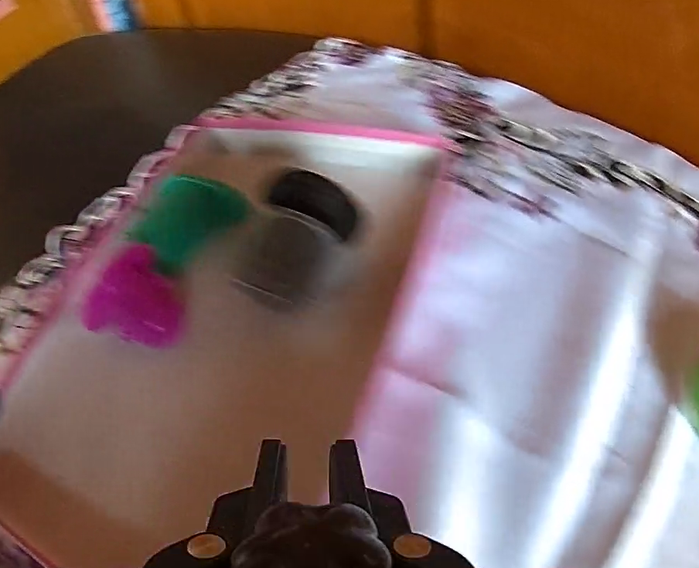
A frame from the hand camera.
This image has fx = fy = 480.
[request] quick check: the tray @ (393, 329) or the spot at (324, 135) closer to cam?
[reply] The tray @ (393, 329)
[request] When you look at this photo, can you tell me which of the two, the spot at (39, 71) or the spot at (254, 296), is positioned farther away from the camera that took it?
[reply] The spot at (39, 71)
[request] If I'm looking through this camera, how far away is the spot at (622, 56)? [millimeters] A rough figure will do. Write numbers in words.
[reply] Three hundred thirty-one millimetres
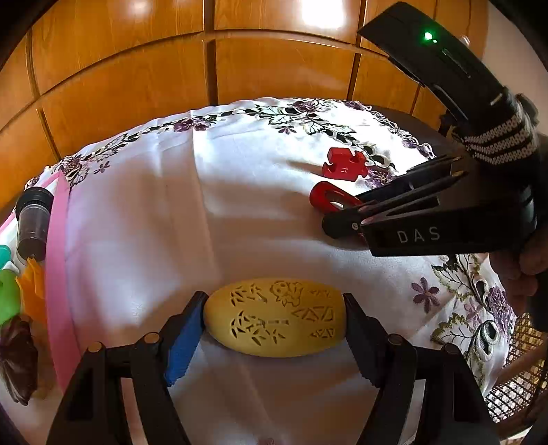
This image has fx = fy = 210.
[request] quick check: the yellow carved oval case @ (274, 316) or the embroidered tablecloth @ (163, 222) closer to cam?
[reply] The yellow carved oval case
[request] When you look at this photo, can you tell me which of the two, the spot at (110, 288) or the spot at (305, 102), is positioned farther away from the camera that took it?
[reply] The spot at (305, 102)
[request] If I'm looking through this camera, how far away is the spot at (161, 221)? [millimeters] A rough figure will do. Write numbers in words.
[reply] One hundred fifty-three millimetres
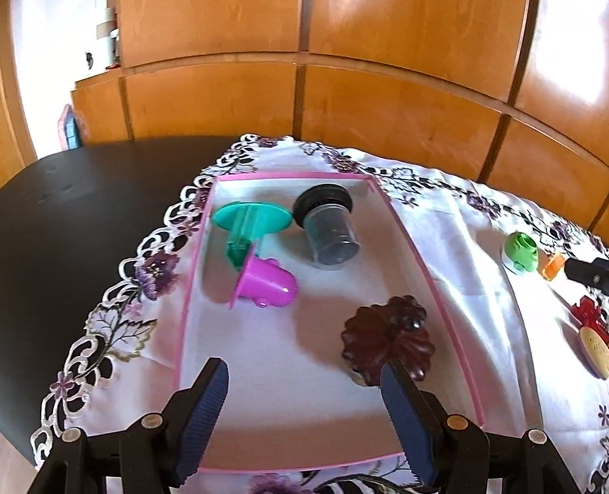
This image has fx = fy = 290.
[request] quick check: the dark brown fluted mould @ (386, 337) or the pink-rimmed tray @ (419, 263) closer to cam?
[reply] The dark brown fluted mould
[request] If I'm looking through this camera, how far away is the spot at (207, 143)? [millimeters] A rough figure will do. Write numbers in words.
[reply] Four hundred ninety-four millimetres
